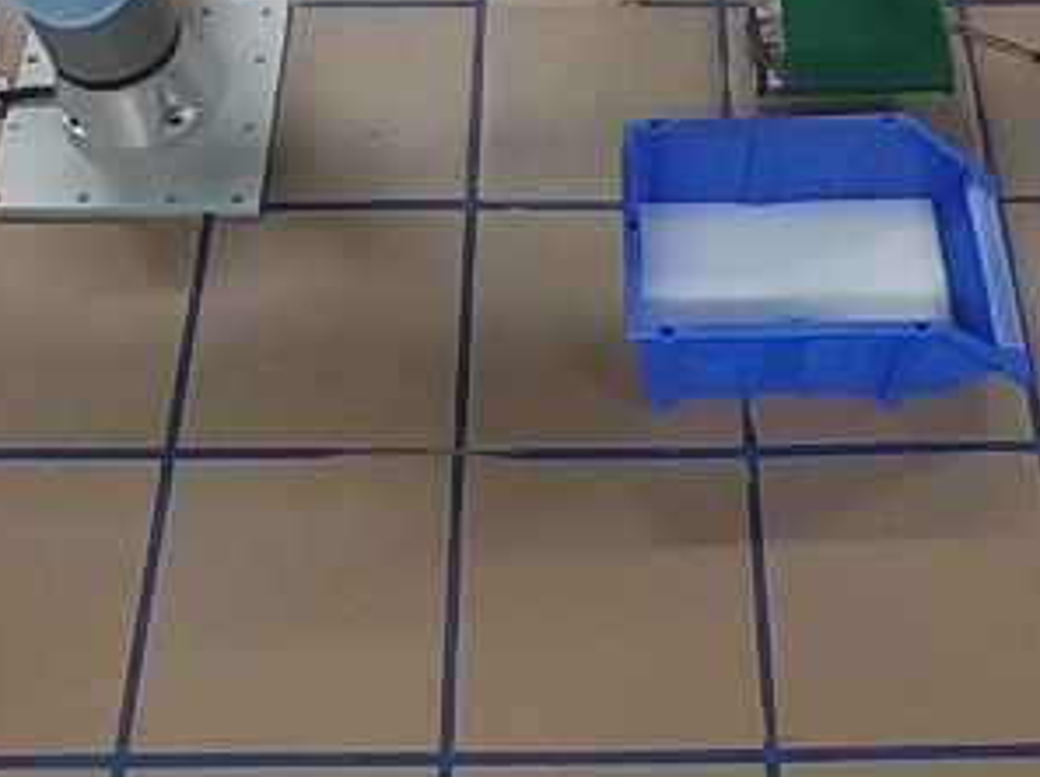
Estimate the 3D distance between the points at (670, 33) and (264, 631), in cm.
67.1
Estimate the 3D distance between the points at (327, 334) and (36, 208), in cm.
30.4
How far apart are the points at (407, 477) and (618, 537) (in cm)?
17.8
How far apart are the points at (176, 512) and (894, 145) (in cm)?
66.1
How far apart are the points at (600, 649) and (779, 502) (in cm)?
18.4
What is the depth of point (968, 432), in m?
1.06
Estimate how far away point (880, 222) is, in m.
1.13
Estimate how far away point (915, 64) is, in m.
1.17
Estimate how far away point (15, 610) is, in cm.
100.2
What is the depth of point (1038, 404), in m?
1.08
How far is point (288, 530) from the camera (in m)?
1.03
